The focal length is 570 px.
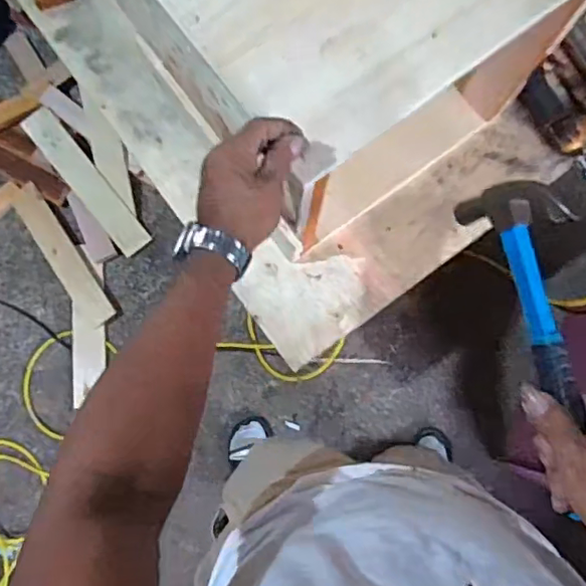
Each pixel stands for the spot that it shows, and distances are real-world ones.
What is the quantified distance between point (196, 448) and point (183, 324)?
1006 mm

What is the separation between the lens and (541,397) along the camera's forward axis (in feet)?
1.45

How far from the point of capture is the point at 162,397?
0.38m

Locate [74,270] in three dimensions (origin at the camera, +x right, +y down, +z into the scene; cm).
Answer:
(-55.7, -5.6, 139.9)

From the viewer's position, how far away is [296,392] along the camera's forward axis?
53.65 inches

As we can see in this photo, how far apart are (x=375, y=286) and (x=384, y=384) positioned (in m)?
0.55

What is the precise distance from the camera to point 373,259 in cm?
88.9

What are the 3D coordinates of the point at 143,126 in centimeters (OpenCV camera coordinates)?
(-24.9, -27.5, 92.5)

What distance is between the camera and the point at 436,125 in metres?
0.92

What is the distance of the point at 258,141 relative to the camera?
1.581 feet

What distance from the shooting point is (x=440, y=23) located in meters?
0.59

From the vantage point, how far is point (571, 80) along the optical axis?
0.93 m

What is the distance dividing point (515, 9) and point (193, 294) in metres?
0.45

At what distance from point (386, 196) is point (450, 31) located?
0.35 metres

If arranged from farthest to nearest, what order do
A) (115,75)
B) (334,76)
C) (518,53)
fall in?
1. (115,75)
2. (518,53)
3. (334,76)

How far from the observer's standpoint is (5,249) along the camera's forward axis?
1.41m

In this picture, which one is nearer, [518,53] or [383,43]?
[383,43]

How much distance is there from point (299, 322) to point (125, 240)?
72.6 cm

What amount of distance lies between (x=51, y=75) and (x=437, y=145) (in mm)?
1078

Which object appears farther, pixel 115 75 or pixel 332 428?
pixel 332 428

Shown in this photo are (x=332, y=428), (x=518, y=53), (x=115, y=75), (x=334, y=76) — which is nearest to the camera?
(x=334, y=76)

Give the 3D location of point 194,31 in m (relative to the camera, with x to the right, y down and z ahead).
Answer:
(-0.105, -0.273, 0.594)
